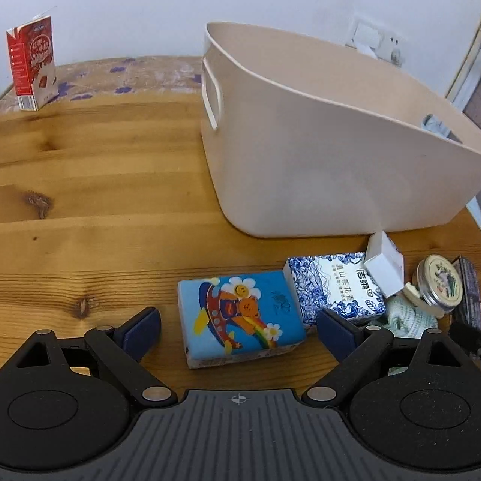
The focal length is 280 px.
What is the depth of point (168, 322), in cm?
15.9
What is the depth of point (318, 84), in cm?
28.8
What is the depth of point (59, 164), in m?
0.22
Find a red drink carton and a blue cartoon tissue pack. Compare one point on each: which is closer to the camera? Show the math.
Red drink carton: at (39, 63), depth: about 23.3 cm
Blue cartoon tissue pack: at (245, 317), depth: about 14.3 cm
Depths: 14.3 < 23.3
Answer: blue cartoon tissue pack
